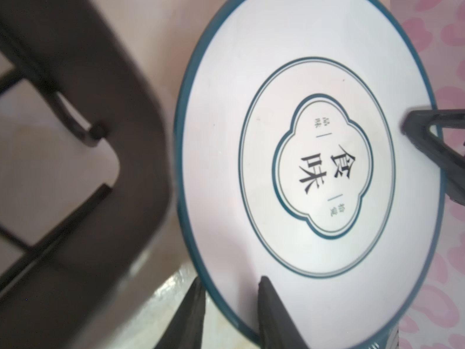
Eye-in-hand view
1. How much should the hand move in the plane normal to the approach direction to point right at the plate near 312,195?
5.2cm to the right, 2.1cm up
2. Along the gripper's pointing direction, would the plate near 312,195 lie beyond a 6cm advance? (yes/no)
no
